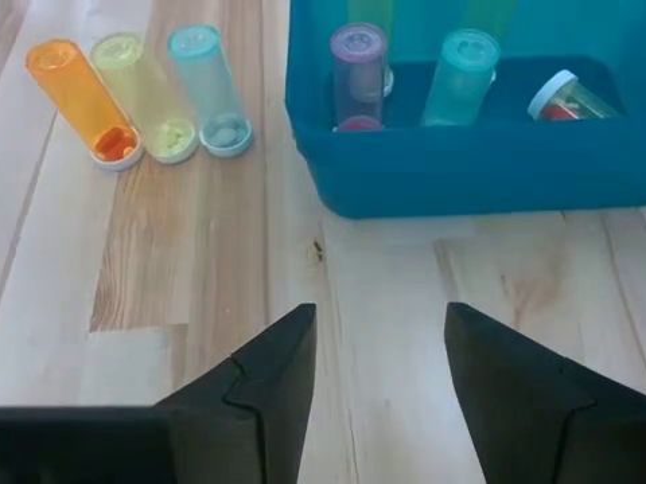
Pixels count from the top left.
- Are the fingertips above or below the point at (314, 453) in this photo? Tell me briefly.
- The fingertips appear above the point at (314, 453) in the photo.
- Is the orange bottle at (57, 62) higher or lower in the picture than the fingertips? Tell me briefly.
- In the picture, the orange bottle at (57, 62) appears higher than the fingertips.
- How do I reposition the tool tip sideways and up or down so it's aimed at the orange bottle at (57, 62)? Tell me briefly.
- About 5.1 inches left and 2.5 inches up.
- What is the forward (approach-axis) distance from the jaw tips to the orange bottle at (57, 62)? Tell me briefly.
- Estimated 4.0 inches.
